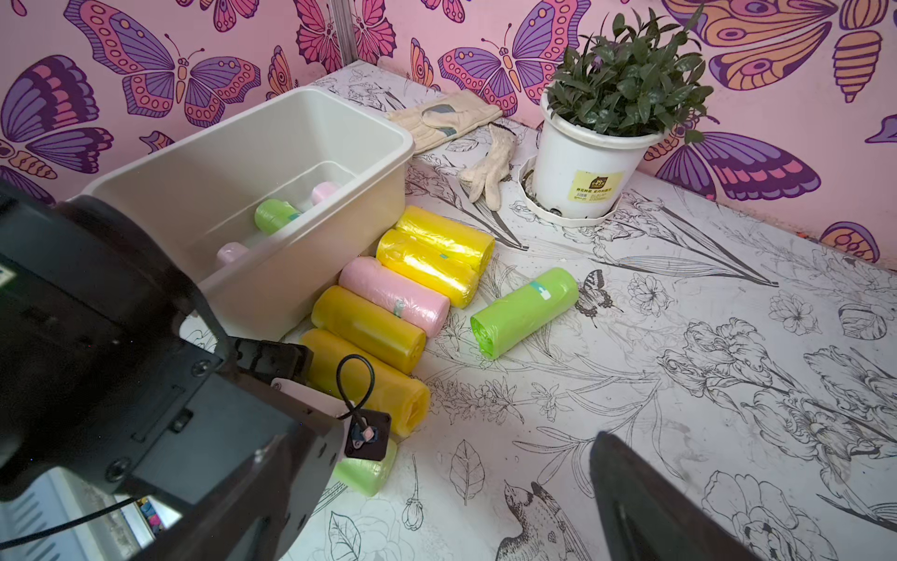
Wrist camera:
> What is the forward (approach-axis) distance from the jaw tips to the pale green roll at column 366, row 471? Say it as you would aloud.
Eleven centimetres.
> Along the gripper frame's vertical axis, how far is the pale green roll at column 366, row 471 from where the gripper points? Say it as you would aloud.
Eighteen centimetres down.
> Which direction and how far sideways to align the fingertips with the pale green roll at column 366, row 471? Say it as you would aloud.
Seven centimetres to the left.
